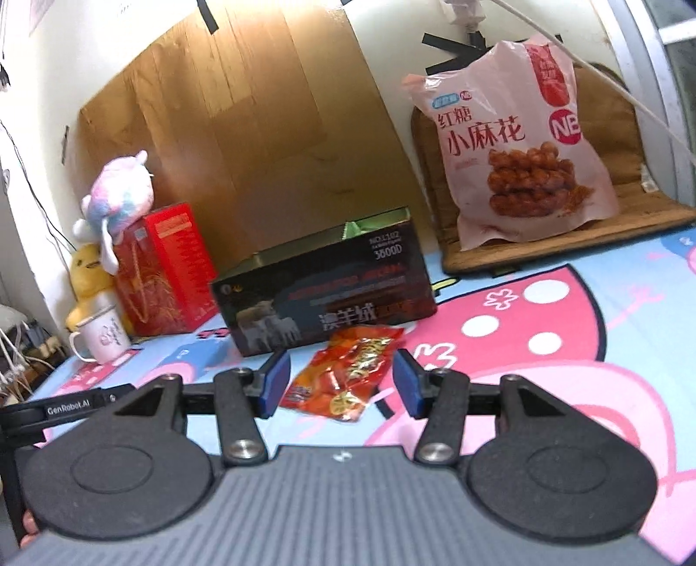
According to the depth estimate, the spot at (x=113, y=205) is 418 mm from the camera.
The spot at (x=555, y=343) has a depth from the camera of 166 mm.
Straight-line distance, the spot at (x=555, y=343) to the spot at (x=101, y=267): 684 mm.
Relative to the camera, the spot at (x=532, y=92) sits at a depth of 267 mm.
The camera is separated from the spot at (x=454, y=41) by 336 mm.
